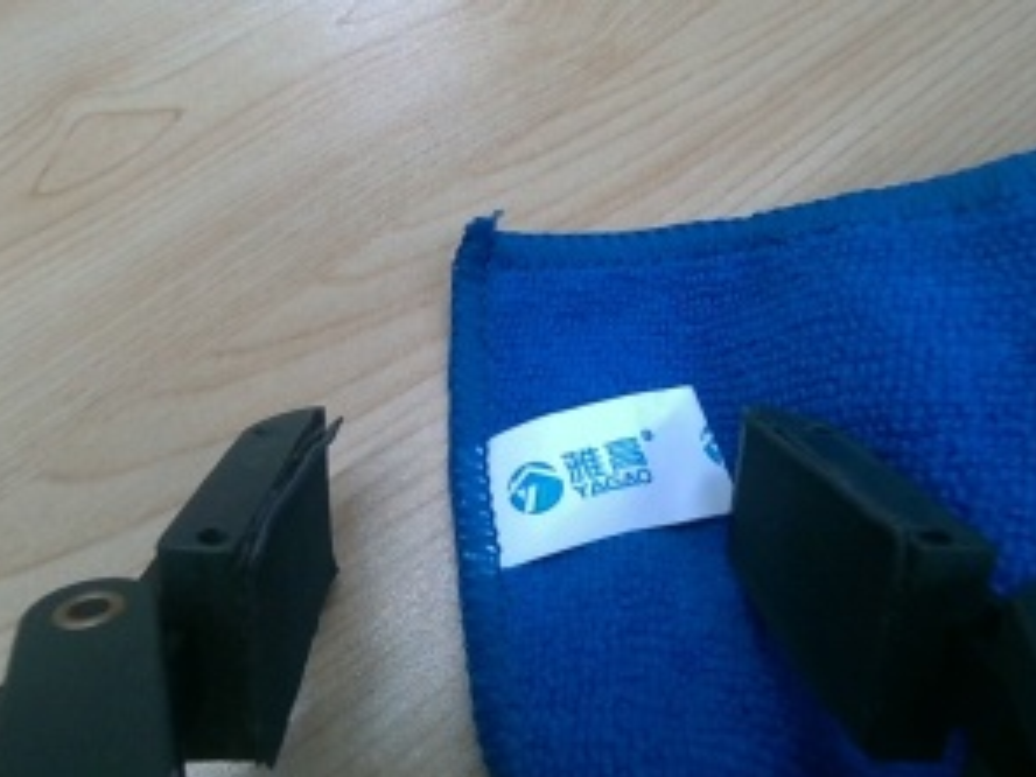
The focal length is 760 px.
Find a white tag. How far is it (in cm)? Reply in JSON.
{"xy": [607, 467], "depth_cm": 9.9}
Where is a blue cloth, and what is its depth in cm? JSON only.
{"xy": [953, 313], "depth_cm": 11.3}
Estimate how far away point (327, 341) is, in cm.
12.3
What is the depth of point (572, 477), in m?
0.10
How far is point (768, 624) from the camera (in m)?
0.09
